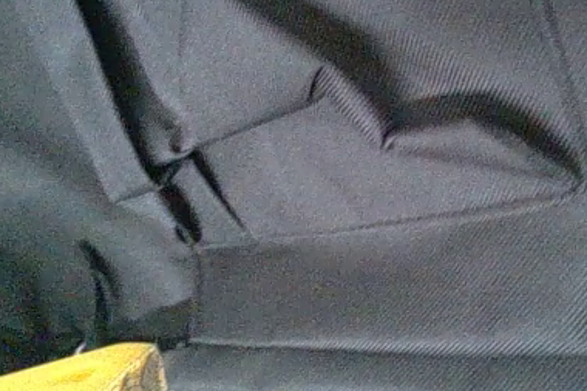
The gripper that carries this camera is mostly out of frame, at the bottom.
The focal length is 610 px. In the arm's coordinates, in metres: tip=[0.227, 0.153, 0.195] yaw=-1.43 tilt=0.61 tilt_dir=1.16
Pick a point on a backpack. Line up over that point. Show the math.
Backpack: at (352, 96)
Spot straight below the gripper: (566, 225)
Error right in the image ≈ -0.066 m
Error up in the image ≈ 0.037 m
Image right, in the arm's axes = (cos(yaw), sin(yaw)) = (cos(-1.43), sin(-1.43)) = (0.140, -0.990)
Image up, in the arm's axes = (-sin(yaw), cos(yaw)) = (0.990, 0.140)
Move = error right × image right + error up × image up = -0.066 × (0.140, -0.990) + 0.037 × (0.990, 0.140) = (0.027, 0.071) m
Target = tip + move = (0.227, 0.153) + (0.027, 0.071) = (0.254, 0.224) m
Length of the move = √(0.027² + 0.071²) = 0.076 m
Lined up already (within 0.02 m)? 0.076 ≥ 0.02, so no
